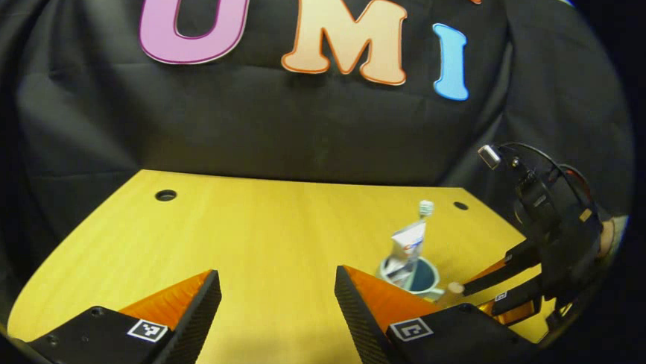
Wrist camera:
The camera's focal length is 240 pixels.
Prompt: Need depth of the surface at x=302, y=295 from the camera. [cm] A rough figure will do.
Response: 30cm

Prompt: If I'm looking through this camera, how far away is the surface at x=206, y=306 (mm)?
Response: 105mm

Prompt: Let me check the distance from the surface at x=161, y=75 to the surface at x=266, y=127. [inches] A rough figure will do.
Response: 12in

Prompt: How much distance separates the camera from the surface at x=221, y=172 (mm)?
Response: 573mm

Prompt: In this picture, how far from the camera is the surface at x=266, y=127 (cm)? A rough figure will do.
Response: 55cm

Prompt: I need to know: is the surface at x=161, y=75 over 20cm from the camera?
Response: yes

